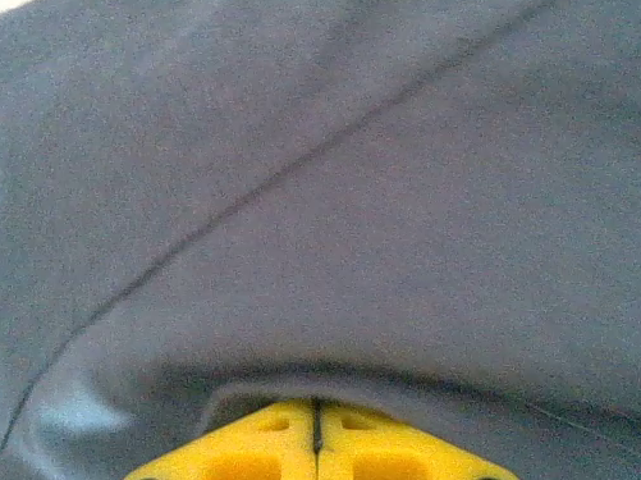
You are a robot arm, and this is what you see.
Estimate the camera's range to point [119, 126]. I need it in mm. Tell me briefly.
Roughly 131 millimetres from the viewpoint.
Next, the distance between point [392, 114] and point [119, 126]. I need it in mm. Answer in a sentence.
My estimate is 71 millimetres.
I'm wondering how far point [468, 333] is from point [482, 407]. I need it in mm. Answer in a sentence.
I get 14 millimetres.
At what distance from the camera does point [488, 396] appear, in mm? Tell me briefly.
Maybe 97 millimetres.
